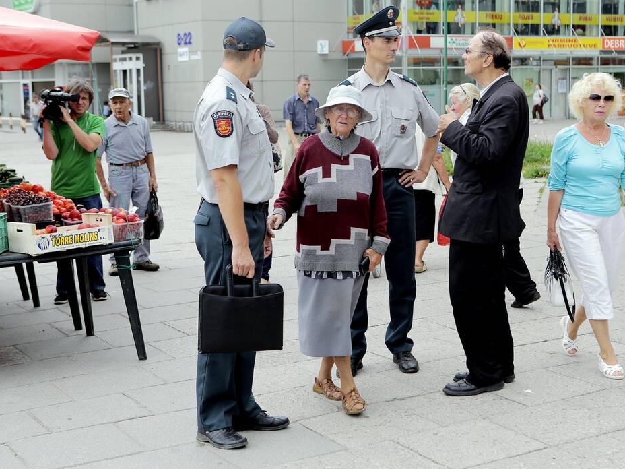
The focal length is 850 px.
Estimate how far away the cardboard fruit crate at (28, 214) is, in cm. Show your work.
Opposite edges: (4, 210), (52, 209)
Physical size ≈ 32.8 cm
Apparent size = √((52 − 4)² + (210 − 209)²) = 48 px
Depth = focal length × physical size / apparent size = 850 × 32.8 / 48 = 580.8 cm
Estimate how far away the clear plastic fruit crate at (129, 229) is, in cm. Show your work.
Opposite edges: (113, 233), (143, 229)
Physical size ≈ 21.6 cm
Apparent size = √((143 − 113)² + (233 − 229)²) = 30 px
Depth = focal length × physical size / apparent size = 850 × 21.6 / 30 = 612.0 cm
